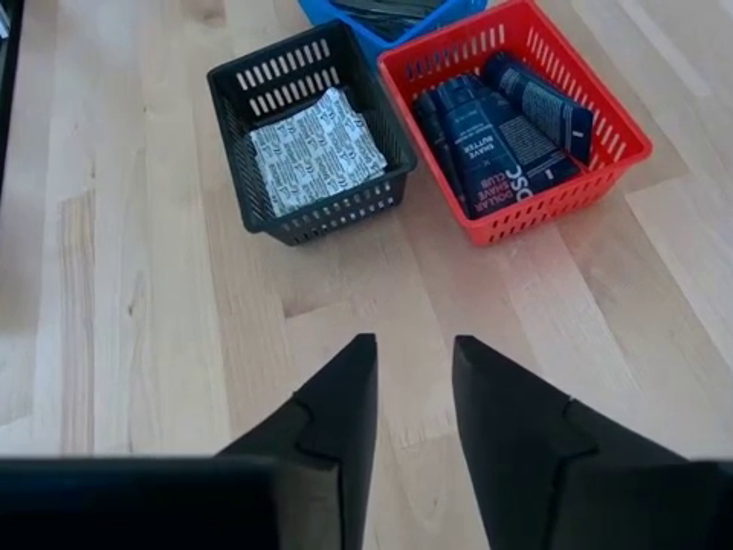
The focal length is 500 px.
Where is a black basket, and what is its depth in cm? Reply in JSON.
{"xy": [275, 81], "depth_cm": 38.4}
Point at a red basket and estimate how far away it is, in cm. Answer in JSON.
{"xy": [513, 28], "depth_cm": 34.3}
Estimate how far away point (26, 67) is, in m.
0.512
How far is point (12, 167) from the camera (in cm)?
45.0
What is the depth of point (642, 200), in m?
0.316
